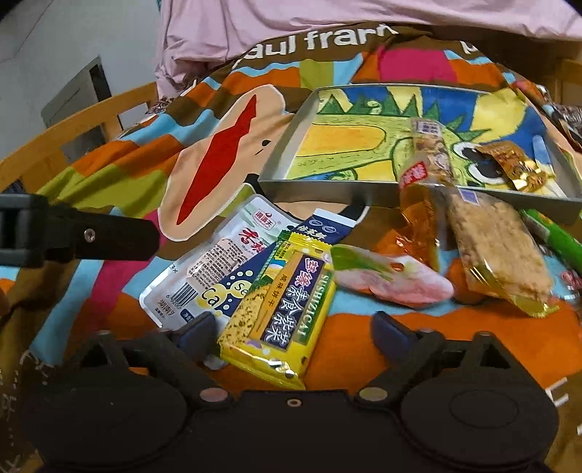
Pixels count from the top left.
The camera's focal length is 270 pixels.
Distance between the spot at (x=492, y=278) and the spot at (x=124, y=144) please
[a] 26 cm [b] 46 cm
[b]
Depth reading at the spot at (x=170, y=109)?
[a] 40 cm [b] 11 cm [c] 21 cm
[a]
I'd like the distance from the camera to the spot at (x=492, y=278).
[a] 50 cm [b] 25 cm [c] 12 cm [d] 102 cm
[c]
ok so the spot at (x=389, y=167) and the spot at (x=343, y=263), which one is further away from the camera in this shot
[a] the spot at (x=389, y=167) [b] the spot at (x=343, y=263)
[a]
Depth-wise, how much farther is the spot at (x=124, y=144) than the spot at (x=370, y=356)?
[a] 20 cm [b] 29 cm [c] 14 cm
[a]
